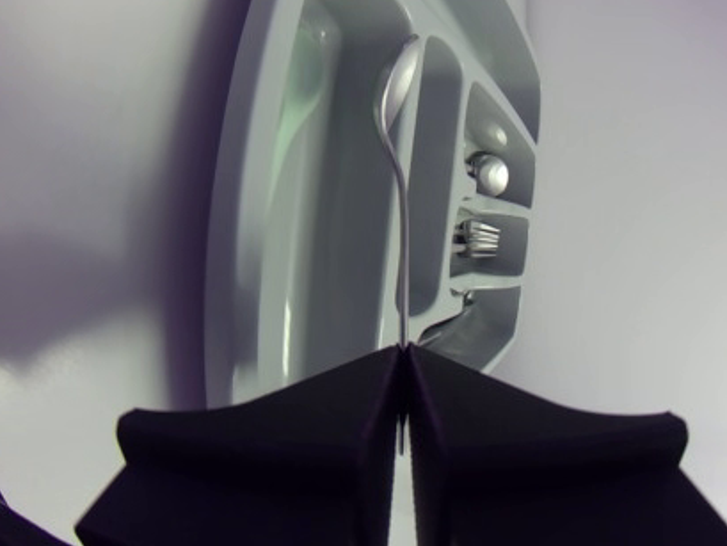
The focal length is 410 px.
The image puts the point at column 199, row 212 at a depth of 121 mm.
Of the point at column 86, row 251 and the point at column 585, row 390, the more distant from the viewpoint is the point at column 585, row 390.
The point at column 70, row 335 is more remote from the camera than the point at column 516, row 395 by 26 mm.
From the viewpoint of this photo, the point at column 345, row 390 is 72 mm away.
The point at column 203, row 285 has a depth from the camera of 127 mm.
